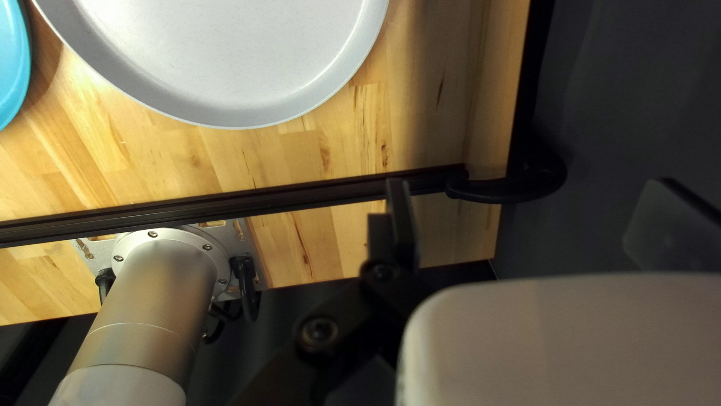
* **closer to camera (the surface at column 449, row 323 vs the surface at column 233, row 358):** the surface at column 449, row 323
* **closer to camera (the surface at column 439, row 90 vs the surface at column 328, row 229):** the surface at column 439, row 90
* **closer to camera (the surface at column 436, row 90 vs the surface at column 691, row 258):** the surface at column 691, row 258
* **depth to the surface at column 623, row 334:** 6.7cm
